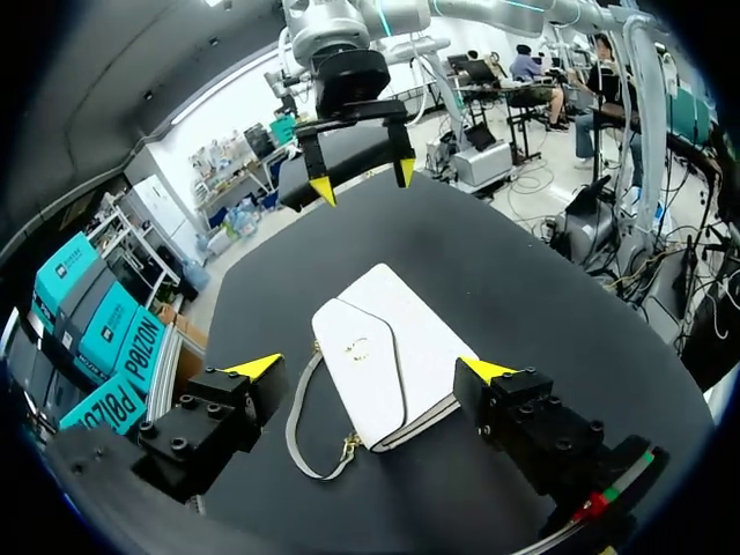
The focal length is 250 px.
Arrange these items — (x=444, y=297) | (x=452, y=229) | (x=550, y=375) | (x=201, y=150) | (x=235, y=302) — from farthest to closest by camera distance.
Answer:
(x=201, y=150) > (x=235, y=302) > (x=452, y=229) > (x=444, y=297) > (x=550, y=375)

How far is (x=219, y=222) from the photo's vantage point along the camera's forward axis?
3.91m

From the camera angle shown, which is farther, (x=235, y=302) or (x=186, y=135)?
(x=186, y=135)

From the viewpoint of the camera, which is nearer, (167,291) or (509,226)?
(509,226)

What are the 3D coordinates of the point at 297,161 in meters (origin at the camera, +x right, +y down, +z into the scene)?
(-0.539, -0.856, 1.644)

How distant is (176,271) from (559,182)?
189.48 inches

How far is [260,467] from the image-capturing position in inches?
9.27

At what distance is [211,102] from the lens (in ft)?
10.32

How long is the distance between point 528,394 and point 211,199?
510.0 cm

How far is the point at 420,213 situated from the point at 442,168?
1.89m

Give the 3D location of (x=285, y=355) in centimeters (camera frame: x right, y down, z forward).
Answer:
(-13.8, 13.1, 36.9)

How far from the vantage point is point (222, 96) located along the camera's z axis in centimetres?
318.2

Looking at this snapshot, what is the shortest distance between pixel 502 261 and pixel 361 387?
25.7cm

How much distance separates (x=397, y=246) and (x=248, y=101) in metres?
5.10

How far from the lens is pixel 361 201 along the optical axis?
634mm

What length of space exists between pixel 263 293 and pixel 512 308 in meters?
0.50

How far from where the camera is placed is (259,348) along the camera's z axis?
0.41 meters

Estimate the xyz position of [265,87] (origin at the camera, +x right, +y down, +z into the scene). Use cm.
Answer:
(-203.5, -367.2, 340.6)

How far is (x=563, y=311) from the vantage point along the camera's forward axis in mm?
225

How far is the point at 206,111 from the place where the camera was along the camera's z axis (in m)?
3.21

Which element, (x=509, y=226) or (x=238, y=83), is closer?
(x=509, y=226)

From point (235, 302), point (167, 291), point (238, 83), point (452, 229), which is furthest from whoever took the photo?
point (238, 83)

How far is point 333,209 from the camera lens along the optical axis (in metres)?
0.67
